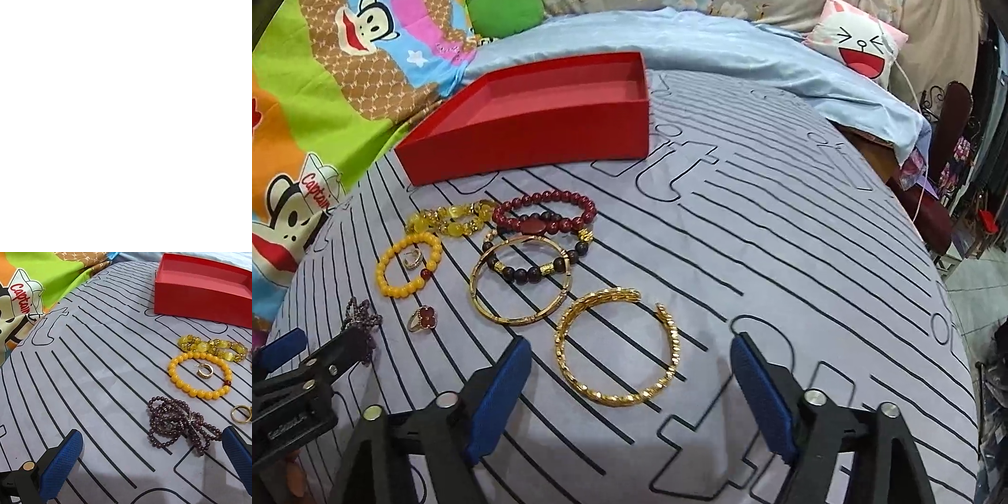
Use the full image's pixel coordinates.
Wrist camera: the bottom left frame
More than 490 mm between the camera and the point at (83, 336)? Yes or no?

no

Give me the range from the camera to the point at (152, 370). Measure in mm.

165 mm

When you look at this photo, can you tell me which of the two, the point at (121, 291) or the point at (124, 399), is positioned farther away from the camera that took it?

the point at (121, 291)

